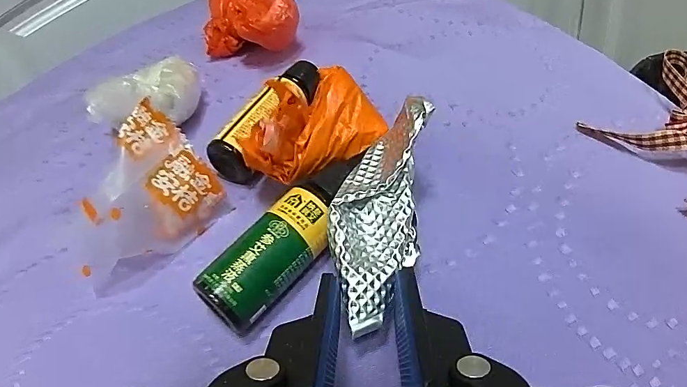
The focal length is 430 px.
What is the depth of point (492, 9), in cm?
27.9
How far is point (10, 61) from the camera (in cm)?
44.8
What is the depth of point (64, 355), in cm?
12.9
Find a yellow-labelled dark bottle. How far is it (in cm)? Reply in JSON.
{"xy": [265, 261], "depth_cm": 13.1}
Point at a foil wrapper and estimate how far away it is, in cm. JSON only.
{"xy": [373, 236], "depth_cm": 13.1}
